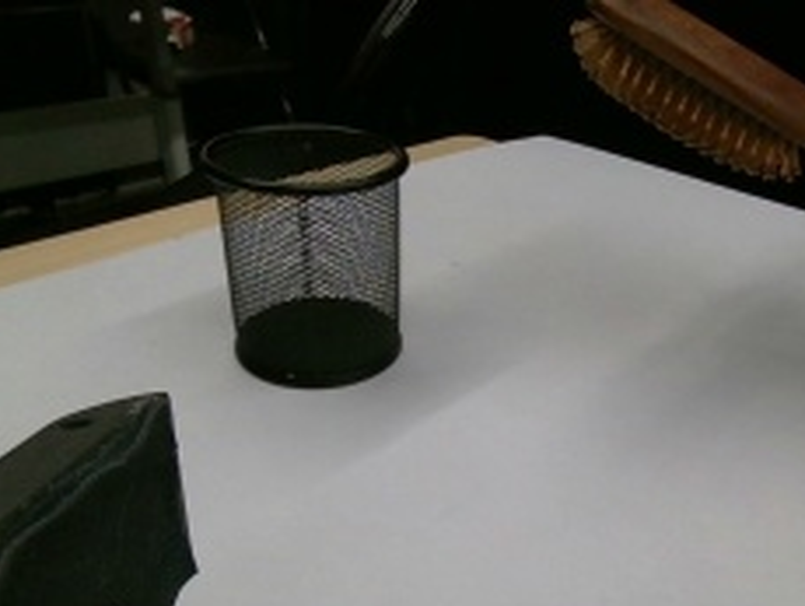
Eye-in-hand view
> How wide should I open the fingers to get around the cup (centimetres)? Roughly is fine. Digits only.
7
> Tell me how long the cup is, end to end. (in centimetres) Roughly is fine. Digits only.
13
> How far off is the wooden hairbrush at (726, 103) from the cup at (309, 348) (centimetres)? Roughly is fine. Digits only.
22
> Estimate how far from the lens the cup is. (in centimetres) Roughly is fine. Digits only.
35
